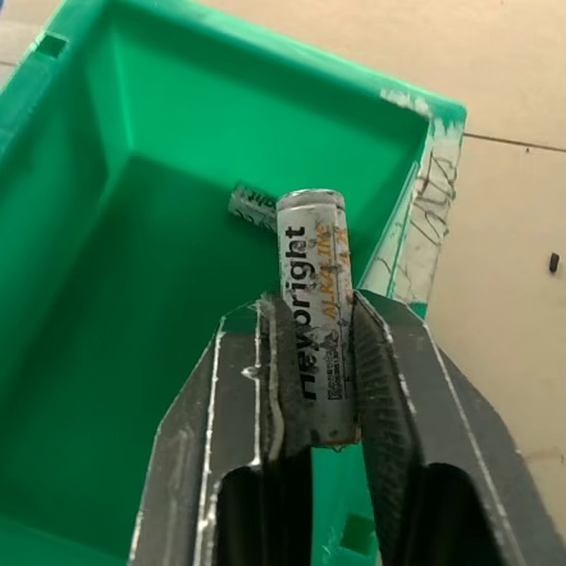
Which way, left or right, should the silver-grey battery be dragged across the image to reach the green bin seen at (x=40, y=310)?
Left.
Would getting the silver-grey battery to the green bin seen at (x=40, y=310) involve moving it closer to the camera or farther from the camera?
Farther.
